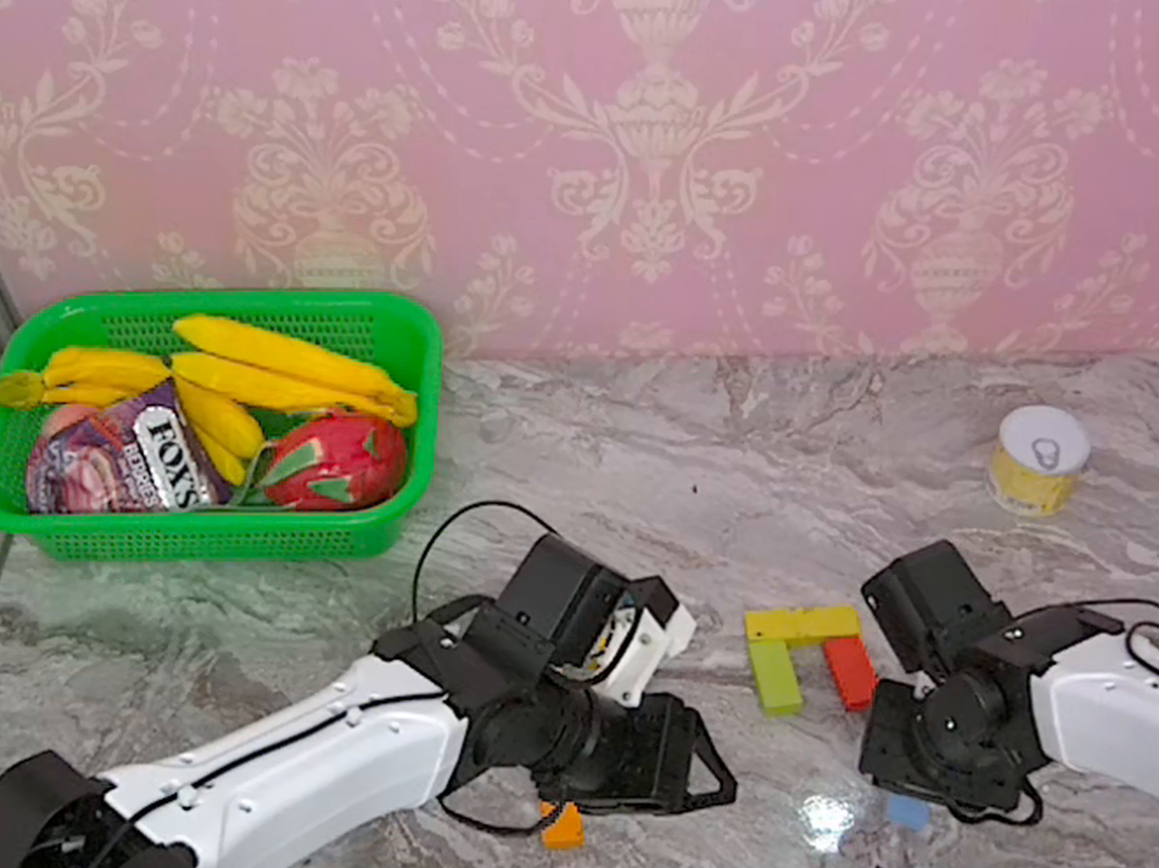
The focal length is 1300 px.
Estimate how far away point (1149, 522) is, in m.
1.125
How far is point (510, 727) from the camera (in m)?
0.657
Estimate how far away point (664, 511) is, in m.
1.135
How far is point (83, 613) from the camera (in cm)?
106.3
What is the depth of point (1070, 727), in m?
0.648
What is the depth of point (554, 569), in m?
0.707
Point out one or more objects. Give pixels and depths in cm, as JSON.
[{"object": "lime green block", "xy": [771, 637], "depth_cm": 103.3}, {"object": "purple snack packet", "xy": [144, 457], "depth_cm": 107.4}, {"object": "yellow white can", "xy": [1039, 448], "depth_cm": 109.9}, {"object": "red dragon fruit", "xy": [328, 461], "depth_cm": 105.3}, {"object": "green plastic basket", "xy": [0, 464], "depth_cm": 107.5}, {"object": "lower yellow banana", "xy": [228, 441], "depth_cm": 111.3}]
